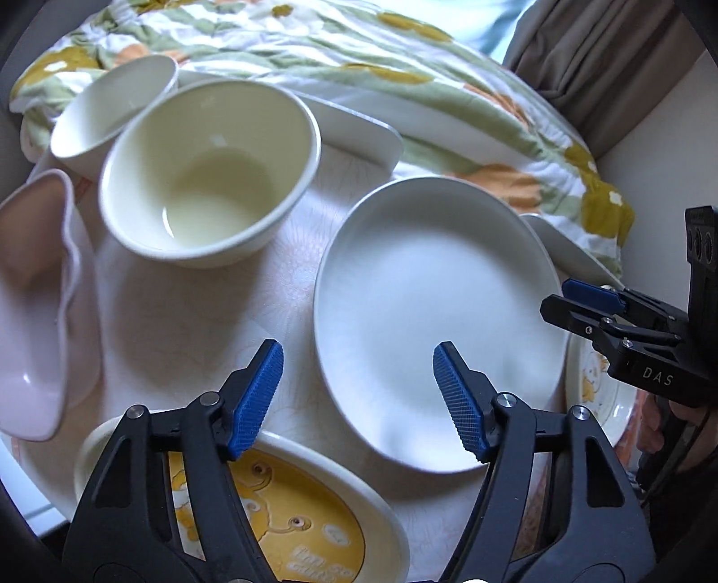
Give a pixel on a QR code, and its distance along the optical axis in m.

I don't see the QR code anywhere in the frame.

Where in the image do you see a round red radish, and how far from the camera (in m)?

No round red radish in view, so I can't say.

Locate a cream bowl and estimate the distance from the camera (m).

211,175, 0.149 m

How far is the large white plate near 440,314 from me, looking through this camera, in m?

Somewhere near 0.170 m.

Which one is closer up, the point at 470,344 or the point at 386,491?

The point at 386,491 is nearer.

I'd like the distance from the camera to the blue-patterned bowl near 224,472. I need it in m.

There isn't a blue-patterned bowl in this view.

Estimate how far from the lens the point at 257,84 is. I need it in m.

The depth is 0.122 m.

